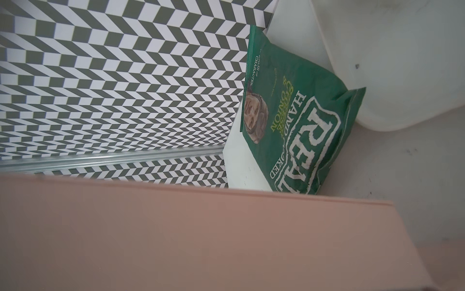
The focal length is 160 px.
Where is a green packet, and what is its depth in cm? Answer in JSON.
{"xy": [301, 107], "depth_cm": 18.4}
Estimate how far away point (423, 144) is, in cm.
11.2
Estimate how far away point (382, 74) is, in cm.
13.1
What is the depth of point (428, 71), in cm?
10.7
